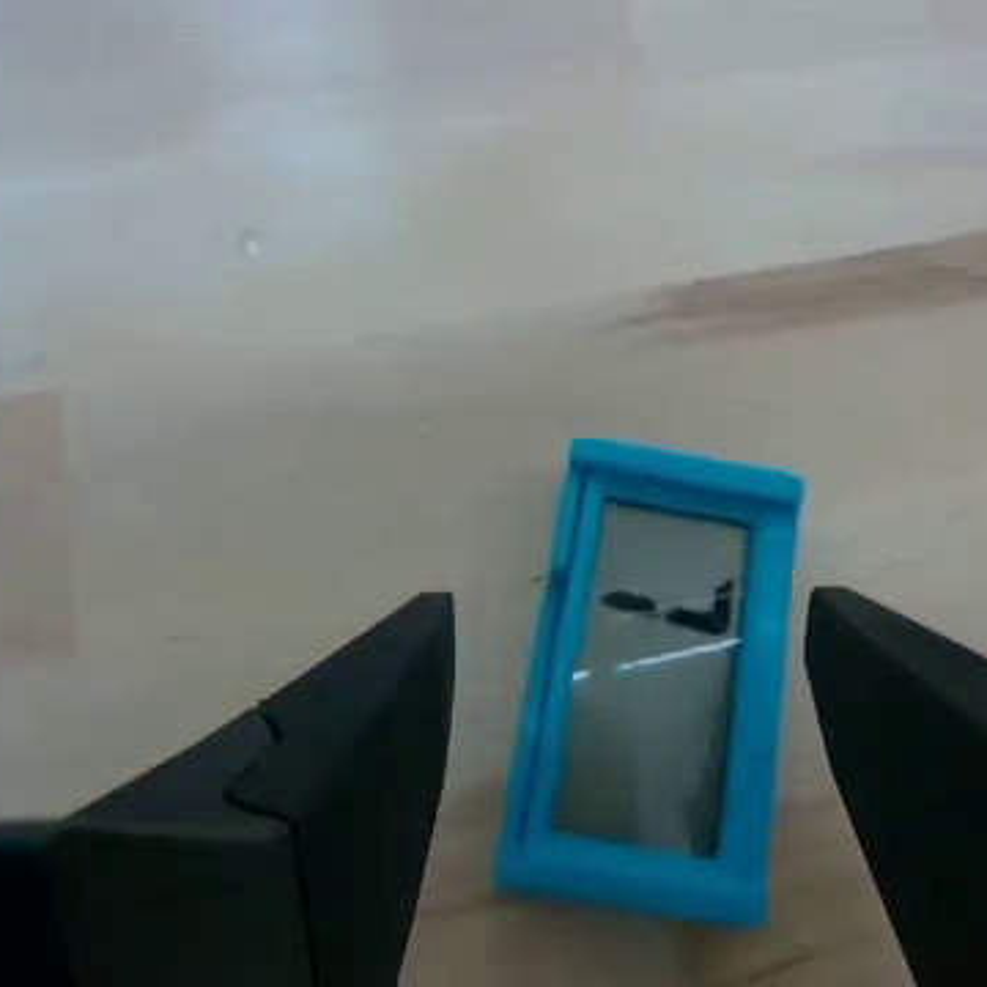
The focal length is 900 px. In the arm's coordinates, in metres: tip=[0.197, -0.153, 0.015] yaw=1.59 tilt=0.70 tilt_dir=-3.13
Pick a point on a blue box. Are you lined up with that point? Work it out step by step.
Blue box: at (653, 681)
Where the gripper would land if it went straight down: (638, 678)
Offset right in the image ≈ 0.003 m
Offset up in the image ≈ 0.000 m
Image right, in the arm's axes = (cos(yaw), sin(yaw)) = (cos(1.59), sin(1.59)) = (-0.019, 1.000)
Image up, in the arm's axes = (-sin(yaw), cos(yaw)) = (-1.000, -0.019)
Move = offset right * image right + offset up * image up = 0.003 * (-0.019, 1.000) + 0.000 * (-1.000, -0.019) = (0.000, 0.003) m
Target = tip + move = (0.197, -0.153) + (0.000, 0.003) = (0.197, -0.150) m
Distance to move = sqrt(0.000^2 + 0.003^2) = 0.003 m
Lined up (within 0.02 m)? 0.003 < 0.02, so yes
